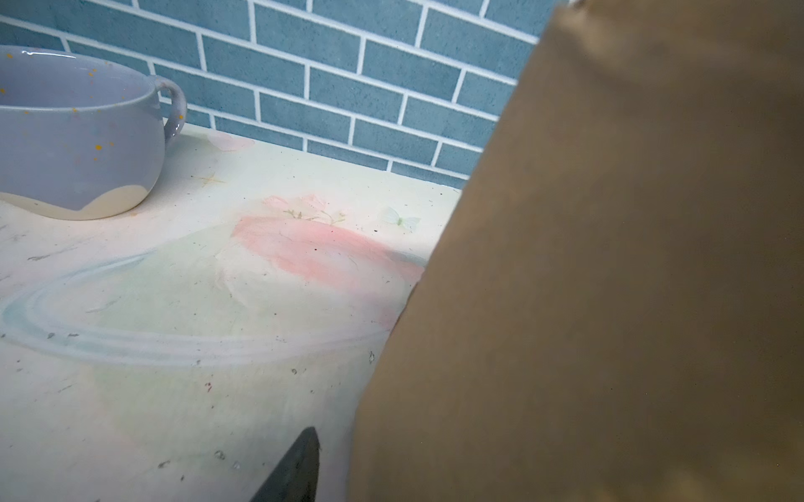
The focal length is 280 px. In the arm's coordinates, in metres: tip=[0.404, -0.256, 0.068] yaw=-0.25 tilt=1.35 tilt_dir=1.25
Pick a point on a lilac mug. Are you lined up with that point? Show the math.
Lilac mug: pixel (85, 137)
Going straight down, the gripper lands at: (364, 472)
Offset right in the picture ≈ -0.189 m
Offset up in the picture ≈ 0.137 m
Picture right, in the arm's axes = (cos(yaw), sin(yaw)) = (cos(-0.25), sin(-0.25)) = (0.969, -0.247)
Picture up, in the arm's axes = (-sin(yaw), cos(yaw)) = (0.247, 0.969)
Move = offset right × picture right + offset up × picture up = -0.189 × (0.969, -0.247) + 0.137 × (0.247, 0.969) = (-0.149, 0.179) m
Goal = tip + move = (0.404, -0.256) + (-0.149, 0.179) = (0.255, -0.077) m
Distance to move = √((-0.149)² + 0.179²) = 0.233 m
Lined up (within 0.02 m)? 0.233 ≥ 0.02, so no
